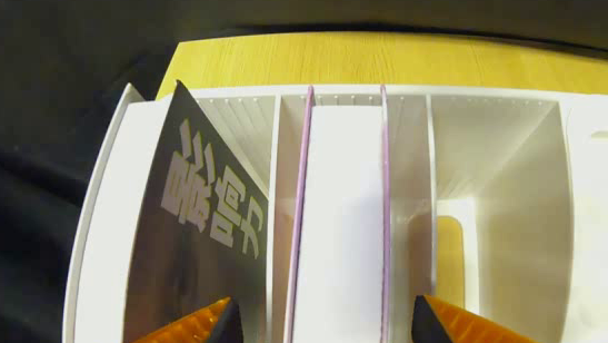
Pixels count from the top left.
<question>Locate the pink-edged book with one point.</question>
<answer>(336, 253)</answer>
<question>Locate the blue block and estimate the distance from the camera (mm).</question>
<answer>no blue block visible</answer>
<question>Can you tell how far the spot at pixel (492, 229) is from the camera, in mm?</question>
<answer>272 millimeters</answer>
<question>dark book visible? Reply YES or NO.</question>
<answer>YES</answer>
<question>what is distance of the spot at pixel (502, 5) to the camera
I need it in mm.</question>
<answer>304 millimeters</answer>
